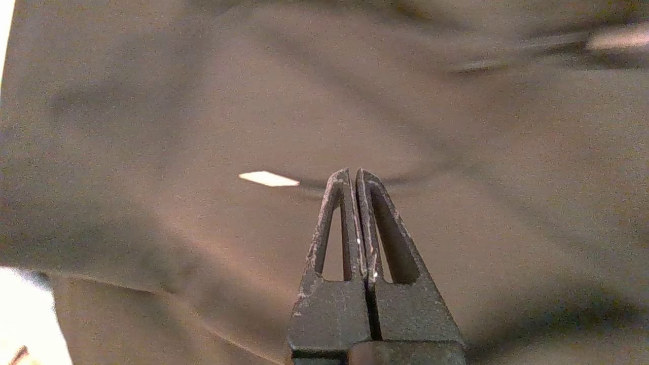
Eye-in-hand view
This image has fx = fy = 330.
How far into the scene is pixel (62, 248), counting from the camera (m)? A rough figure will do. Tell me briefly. That's 0.20 meters.
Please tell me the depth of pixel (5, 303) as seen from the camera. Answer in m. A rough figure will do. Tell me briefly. Estimated at 0.24 meters.
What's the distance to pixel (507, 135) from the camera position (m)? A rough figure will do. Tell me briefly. I'd estimate 0.16 meters.
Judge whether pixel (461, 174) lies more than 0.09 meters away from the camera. Yes.
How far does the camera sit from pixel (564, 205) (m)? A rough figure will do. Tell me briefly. I'd estimate 0.16 meters.
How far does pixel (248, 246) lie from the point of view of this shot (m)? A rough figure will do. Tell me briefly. It's 0.19 meters away.
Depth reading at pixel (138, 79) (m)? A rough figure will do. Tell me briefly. Maybe 0.19 meters.
